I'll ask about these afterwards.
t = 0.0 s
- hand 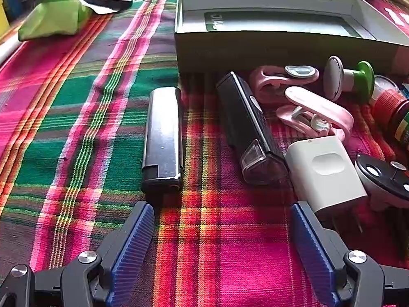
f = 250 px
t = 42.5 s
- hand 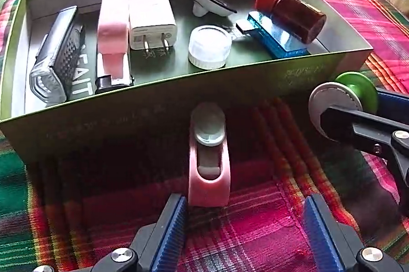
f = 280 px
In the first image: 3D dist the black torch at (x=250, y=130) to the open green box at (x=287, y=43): 9.7 cm.
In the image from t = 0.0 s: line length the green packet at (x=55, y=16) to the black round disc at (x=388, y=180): 37.0 cm.
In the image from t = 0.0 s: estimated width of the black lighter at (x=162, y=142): 2.2 cm.
